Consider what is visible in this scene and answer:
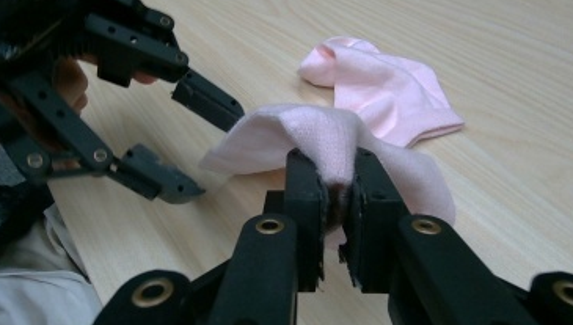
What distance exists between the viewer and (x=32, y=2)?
139 millimetres

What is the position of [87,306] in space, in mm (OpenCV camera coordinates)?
(-131, 95, 232)

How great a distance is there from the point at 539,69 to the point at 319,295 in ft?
0.786

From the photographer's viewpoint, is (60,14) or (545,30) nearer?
(60,14)

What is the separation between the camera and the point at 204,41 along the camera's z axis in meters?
0.316

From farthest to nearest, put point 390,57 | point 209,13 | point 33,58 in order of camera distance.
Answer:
point 209,13 → point 390,57 → point 33,58

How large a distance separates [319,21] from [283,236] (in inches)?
11.38

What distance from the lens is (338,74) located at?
24.3cm

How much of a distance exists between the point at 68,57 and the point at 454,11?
1.011ft

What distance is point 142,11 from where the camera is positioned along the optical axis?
0.181m

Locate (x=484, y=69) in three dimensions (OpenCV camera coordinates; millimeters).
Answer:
(156, -73, 260)

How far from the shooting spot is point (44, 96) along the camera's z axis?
0.140 m

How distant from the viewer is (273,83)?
27.5cm

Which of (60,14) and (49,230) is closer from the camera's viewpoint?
(60,14)

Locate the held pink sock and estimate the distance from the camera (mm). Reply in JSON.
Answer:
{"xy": [336, 148], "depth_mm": 94}

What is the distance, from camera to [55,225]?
27.4cm

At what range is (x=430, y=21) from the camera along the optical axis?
11.81 inches

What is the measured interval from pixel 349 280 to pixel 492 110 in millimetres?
160
